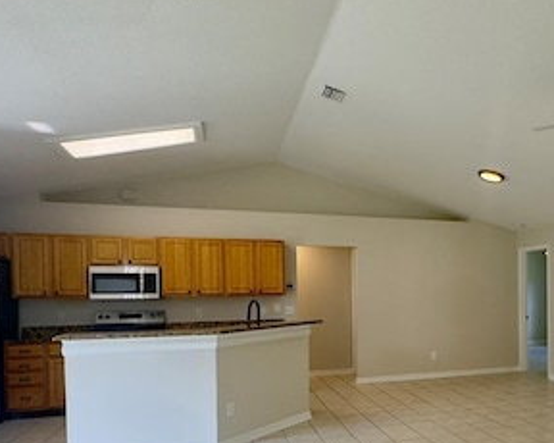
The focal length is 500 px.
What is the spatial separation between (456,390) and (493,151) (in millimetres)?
3507

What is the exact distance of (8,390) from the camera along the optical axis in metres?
6.58

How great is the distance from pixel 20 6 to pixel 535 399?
20.3ft

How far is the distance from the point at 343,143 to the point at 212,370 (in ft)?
10.4

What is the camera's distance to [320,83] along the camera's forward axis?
16.3 ft

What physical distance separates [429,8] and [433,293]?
535 centimetres

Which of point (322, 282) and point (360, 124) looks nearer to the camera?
point (360, 124)

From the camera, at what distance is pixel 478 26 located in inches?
132

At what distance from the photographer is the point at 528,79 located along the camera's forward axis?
3688mm

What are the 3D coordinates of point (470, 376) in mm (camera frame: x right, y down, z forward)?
(3190, 2556, 7529)

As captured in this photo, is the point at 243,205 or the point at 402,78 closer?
the point at 402,78

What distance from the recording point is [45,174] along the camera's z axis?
6510 millimetres

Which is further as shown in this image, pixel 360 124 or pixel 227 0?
pixel 360 124

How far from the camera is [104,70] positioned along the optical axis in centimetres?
414

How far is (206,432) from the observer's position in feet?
15.0

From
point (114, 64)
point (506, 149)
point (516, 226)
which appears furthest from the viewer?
point (516, 226)

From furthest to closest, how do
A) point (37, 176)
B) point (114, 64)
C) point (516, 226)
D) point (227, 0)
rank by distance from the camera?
point (516, 226)
point (37, 176)
point (114, 64)
point (227, 0)

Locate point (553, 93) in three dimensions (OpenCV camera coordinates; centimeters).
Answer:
(218, -101, 372)

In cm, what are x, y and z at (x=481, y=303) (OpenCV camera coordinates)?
(348, 138, 786)

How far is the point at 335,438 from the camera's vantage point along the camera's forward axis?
4.75 meters

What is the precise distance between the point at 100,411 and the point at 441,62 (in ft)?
13.1

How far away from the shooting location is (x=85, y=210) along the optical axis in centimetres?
742

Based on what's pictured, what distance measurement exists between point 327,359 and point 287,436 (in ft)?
12.5
